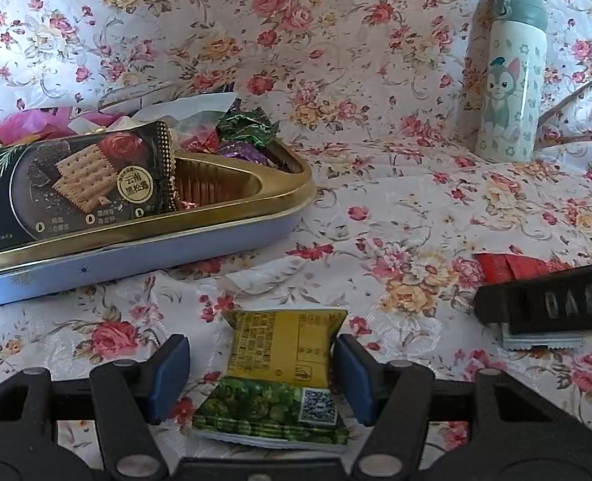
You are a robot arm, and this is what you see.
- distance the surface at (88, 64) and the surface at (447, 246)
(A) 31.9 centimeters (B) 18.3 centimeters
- A
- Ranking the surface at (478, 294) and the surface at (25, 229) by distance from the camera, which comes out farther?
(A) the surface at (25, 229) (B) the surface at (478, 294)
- B
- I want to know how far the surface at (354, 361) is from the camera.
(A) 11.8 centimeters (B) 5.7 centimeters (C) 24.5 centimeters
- A
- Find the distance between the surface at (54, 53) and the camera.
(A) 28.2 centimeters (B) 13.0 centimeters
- A
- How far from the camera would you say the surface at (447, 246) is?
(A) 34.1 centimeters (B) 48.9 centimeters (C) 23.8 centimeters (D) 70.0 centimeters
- C
